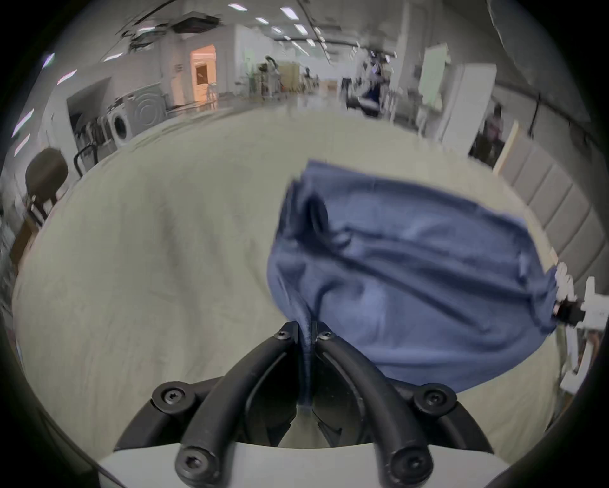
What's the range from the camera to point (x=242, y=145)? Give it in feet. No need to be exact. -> 1
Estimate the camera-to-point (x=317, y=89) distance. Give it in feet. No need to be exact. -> 15
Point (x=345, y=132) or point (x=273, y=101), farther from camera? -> point (x=273, y=101)
